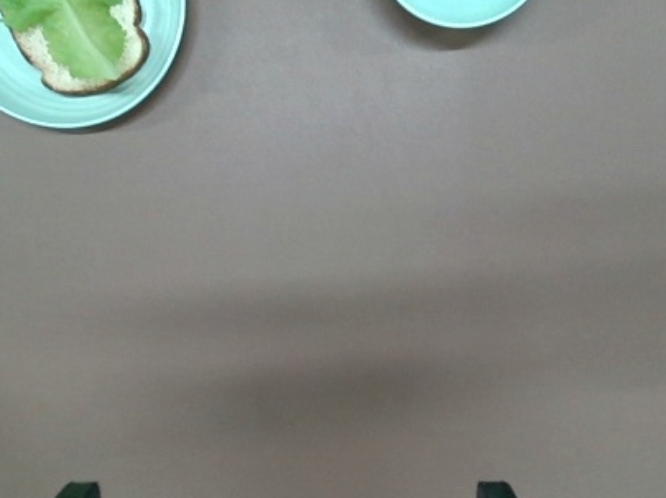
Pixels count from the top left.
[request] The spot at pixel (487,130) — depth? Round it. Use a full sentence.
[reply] Looking through the camera, the spot at pixel (487,130) is about 54 cm away.
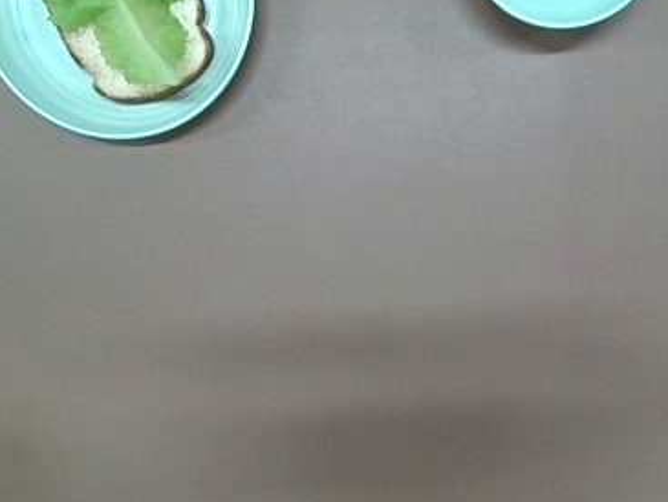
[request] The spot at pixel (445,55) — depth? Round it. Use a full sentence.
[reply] Looking through the camera, the spot at pixel (445,55) is about 53 cm away.
